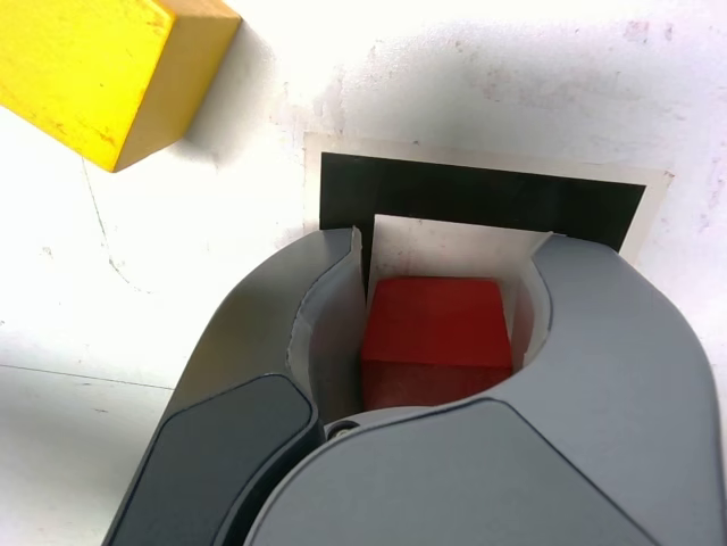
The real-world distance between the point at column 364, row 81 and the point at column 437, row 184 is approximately 4 centimetres.
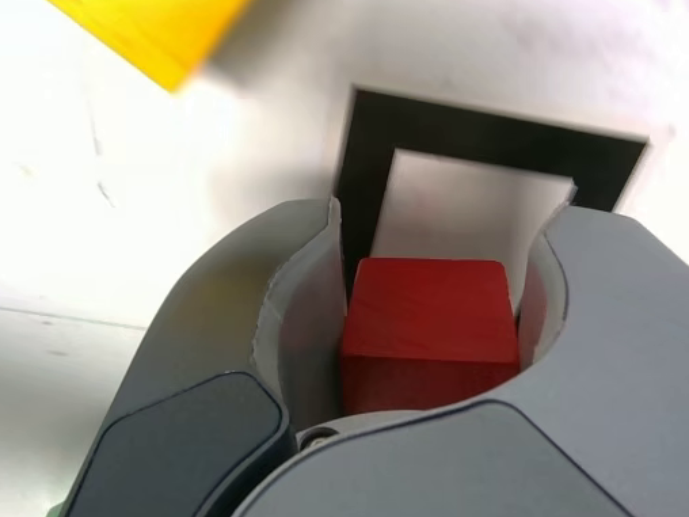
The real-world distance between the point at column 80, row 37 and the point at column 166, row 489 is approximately 14 centimetres.
